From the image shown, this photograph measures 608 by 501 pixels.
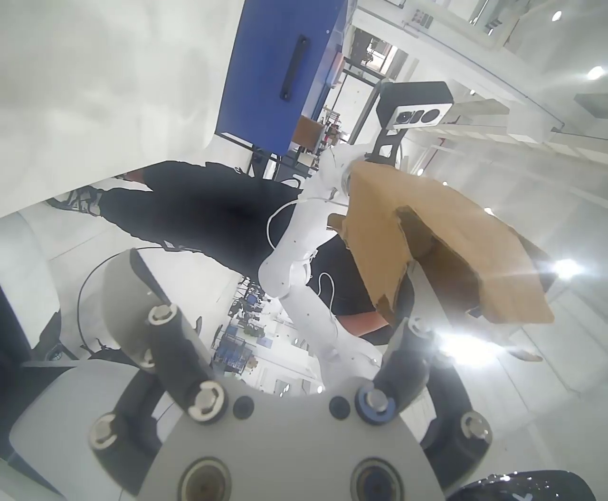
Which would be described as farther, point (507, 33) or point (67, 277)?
point (507, 33)

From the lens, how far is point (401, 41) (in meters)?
4.533

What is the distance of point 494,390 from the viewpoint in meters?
3.979

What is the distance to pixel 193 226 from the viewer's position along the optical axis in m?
0.818

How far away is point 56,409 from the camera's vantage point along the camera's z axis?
289 millimetres

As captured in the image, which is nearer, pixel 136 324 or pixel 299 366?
pixel 136 324

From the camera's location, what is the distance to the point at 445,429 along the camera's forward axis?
6.8cm

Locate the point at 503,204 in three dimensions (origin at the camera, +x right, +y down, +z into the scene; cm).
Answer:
(464.8, -103.1, 483.0)

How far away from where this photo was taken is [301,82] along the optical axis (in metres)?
0.547

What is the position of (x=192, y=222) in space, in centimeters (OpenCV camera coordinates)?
(-37.0, -10.0, 81.5)

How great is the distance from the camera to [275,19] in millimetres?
480

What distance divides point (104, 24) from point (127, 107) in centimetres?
8.8

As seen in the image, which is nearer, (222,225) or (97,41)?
(97,41)

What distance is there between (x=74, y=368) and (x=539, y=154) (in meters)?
7.379

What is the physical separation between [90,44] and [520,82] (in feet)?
21.974

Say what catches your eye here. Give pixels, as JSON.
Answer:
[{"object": "carton", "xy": [441, 238]}]

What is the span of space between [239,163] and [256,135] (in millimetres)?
2466

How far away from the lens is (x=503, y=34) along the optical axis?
373.7 cm
